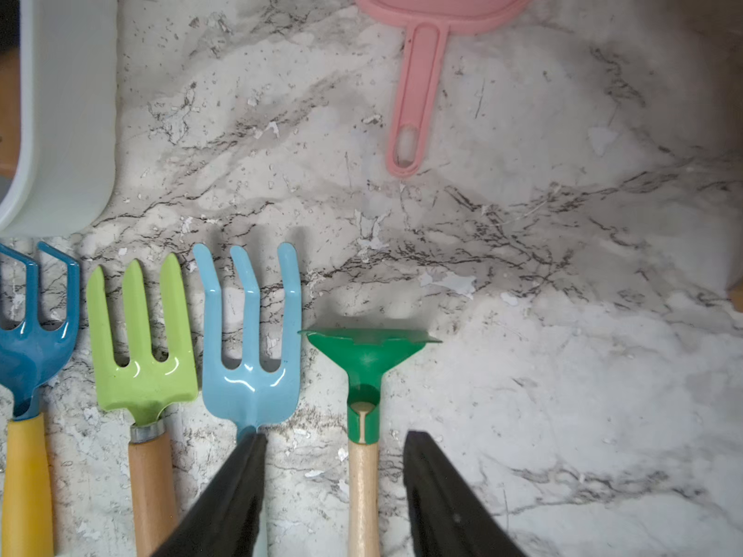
Operator: Which side would I find the dark green rake at [366, 356] on relative to my fingers, left or right?
Options: left | right
Robot: right
